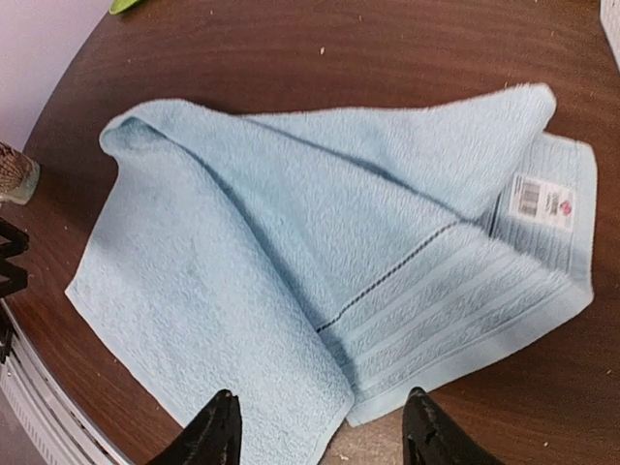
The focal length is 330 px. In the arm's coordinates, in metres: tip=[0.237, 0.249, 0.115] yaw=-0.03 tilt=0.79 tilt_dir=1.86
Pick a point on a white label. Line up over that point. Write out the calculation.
White label: at (541, 202)
Going straight down, the gripper lands at: (369, 373)
Gap right in the picture ~ 0.119 m
Gap up in the picture ~ 0.094 m
Picture right, in the arm's axes = (cos(yaw), sin(yaw)) = (cos(-0.03), sin(-0.03)) = (1.000, -0.030)
Picture up, in the arm's axes = (-sin(yaw), cos(yaw)) = (0.030, 1.000)
Move = gap right * picture right + gap up * picture up = 0.119 * (1.000, -0.030) + 0.094 * (0.030, 1.000) = (0.122, 0.090) m
Target = tip + move = (0.237, 0.249) + (0.122, 0.090) = (0.359, 0.339) m
Distance to move = sqrt(0.122**2 + 0.090**2) = 0.152 m
Lined up before the move (within 0.02 m)? 0.152 >= 0.02, so no
